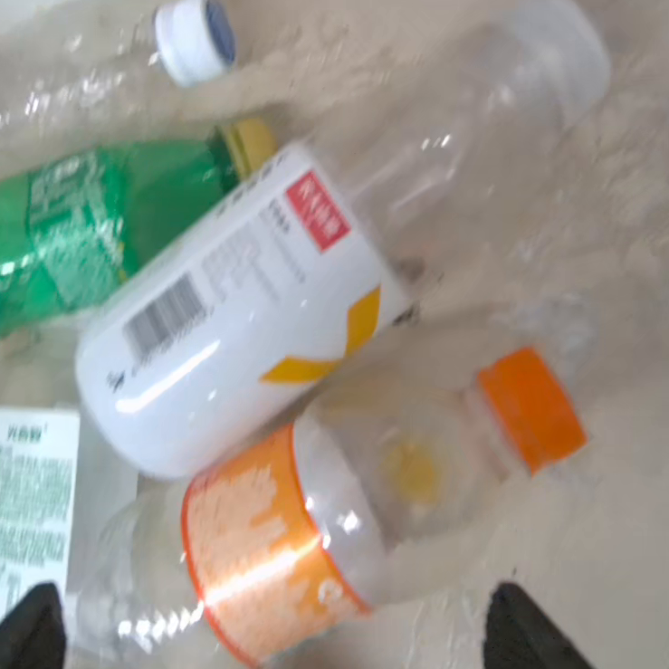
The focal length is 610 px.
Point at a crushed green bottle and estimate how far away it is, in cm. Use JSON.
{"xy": [19, 248], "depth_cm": 20.7}
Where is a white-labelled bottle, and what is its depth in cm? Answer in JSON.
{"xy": [243, 331], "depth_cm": 17.9}
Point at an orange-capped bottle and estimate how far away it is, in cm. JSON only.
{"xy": [310, 539], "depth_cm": 16.6}
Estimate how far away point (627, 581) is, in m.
0.183
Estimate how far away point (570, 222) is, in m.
0.210
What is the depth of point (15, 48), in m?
0.254
